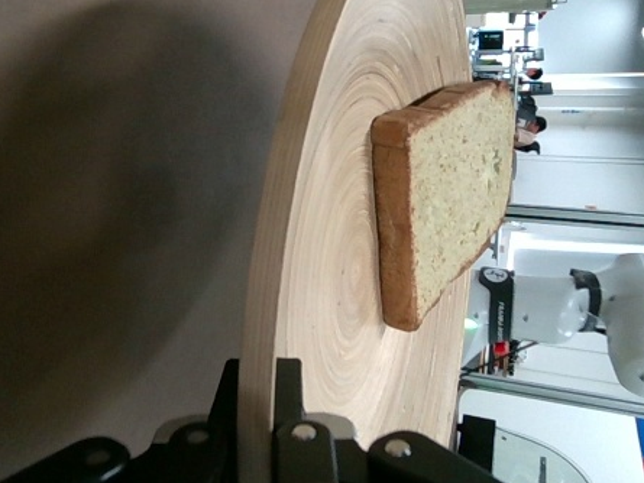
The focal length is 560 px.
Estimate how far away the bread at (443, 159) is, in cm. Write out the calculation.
True size ≈ 10.6 cm
Endpoints: (439, 88), (452, 283)
Size in pixels = √((452 - 439)² + (283 - 88)²) = 195 px
Depth = focal length · true size / size in pixels = 560 · 10.6 / 195 = 30.4 cm
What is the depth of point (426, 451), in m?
0.109
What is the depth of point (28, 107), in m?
0.177
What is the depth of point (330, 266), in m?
0.215
